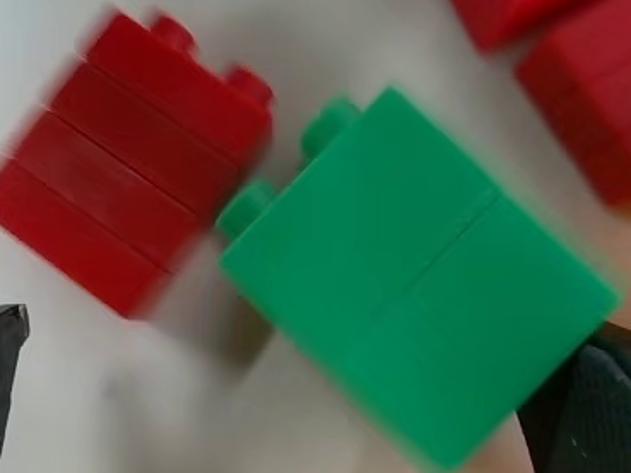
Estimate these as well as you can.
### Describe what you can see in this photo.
Stacks of red and green toy building bricks with round studs sit on or above a pale surface. The green stack is in the middle, with red bricks to the upper left and in the upper right corner. Dark parts, probably the gripper's fingers, show at the left edge and lower right.

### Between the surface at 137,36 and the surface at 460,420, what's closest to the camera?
the surface at 460,420

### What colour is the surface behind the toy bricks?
Pale grey or off-white.

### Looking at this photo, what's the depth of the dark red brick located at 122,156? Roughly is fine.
10 cm

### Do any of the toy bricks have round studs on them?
Yes, they do.

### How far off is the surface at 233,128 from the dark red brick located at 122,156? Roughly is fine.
2 cm

